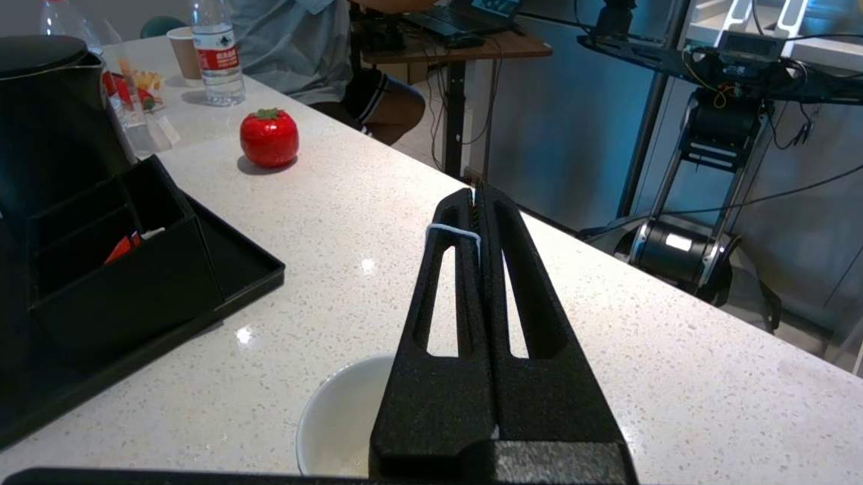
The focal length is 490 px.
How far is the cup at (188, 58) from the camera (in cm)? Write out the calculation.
Physical size ≈ 9.3 cm
Opposite edges: (177, 28), (196, 78)
Apparent size = sqrt((196 - 177)^2 + (78 - 28)^2) = 53 px
Distance = focal length * physical size / apparent size = 490 * 9.3 / 53 = 86.0 cm
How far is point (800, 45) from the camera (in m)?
1.040
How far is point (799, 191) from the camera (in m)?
1.289
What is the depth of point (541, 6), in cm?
158.1
